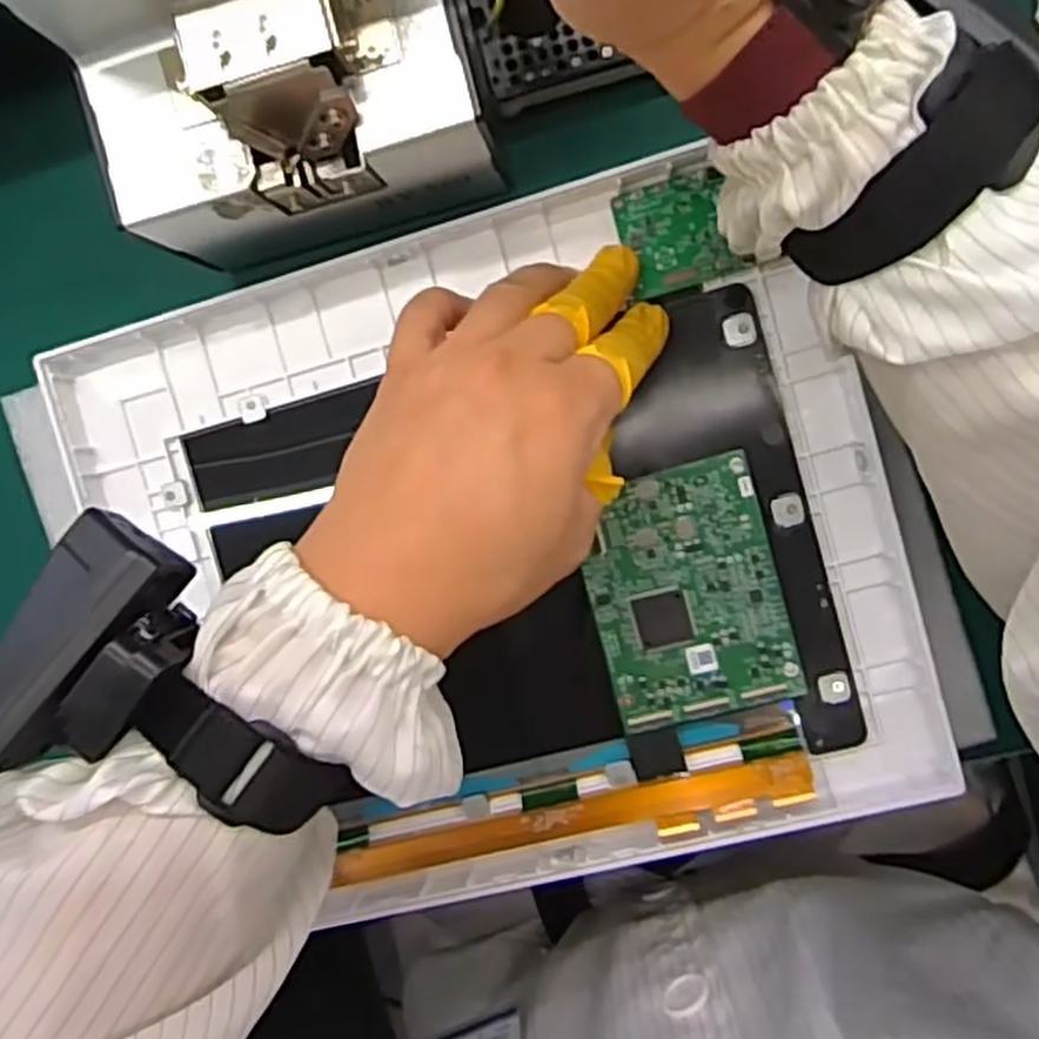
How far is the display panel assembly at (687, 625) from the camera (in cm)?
34.4
